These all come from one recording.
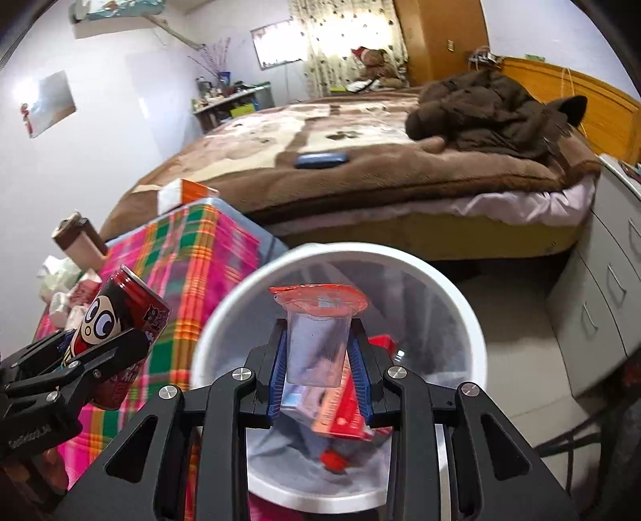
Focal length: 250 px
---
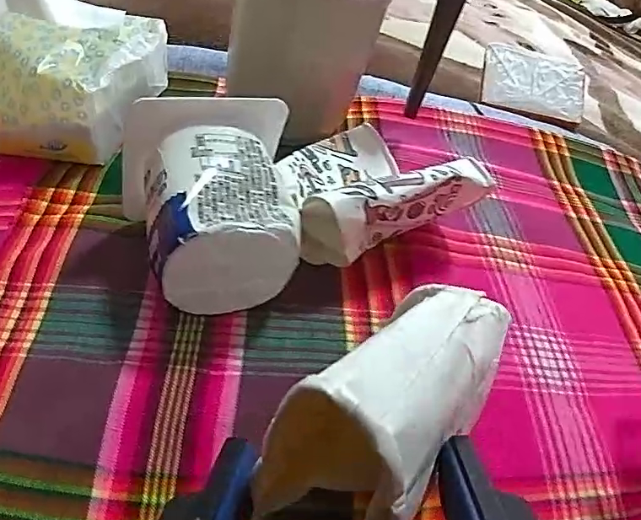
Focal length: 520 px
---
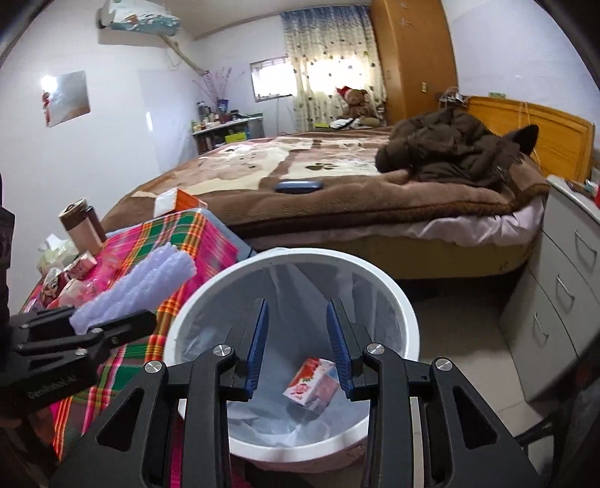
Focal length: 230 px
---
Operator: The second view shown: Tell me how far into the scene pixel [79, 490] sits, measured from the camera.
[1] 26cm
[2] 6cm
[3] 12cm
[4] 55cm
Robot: [3] 12cm
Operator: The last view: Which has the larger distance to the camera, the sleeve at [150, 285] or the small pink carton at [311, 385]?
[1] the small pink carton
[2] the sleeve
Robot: [1] the small pink carton
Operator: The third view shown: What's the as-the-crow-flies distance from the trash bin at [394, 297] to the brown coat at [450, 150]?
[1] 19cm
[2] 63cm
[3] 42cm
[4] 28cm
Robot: [2] 63cm
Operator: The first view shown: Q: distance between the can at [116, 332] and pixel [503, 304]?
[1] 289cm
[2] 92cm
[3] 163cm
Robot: [2] 92cm
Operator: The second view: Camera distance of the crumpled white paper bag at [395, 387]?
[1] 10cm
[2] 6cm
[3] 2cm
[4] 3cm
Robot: [1] 10cm
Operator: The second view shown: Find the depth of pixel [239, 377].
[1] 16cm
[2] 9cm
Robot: [1] 16cm
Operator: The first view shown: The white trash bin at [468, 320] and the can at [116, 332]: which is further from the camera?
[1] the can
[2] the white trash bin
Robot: [2] the white trash bin
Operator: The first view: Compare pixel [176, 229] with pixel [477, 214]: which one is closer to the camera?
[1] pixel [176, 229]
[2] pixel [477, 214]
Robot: [1] pixel [176, 229]
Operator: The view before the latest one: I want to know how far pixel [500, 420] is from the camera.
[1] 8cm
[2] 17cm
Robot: [2] 17cm
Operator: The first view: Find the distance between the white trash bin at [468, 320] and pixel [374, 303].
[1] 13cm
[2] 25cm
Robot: [1] 13cm
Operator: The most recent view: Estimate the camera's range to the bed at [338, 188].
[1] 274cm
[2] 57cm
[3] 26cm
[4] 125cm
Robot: [2] 57cm
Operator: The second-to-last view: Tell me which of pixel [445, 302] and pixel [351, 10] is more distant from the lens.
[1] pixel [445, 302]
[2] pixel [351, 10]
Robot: [2] pixel [351, 10]
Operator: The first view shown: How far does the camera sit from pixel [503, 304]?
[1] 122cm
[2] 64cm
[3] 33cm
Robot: [2] 64cm
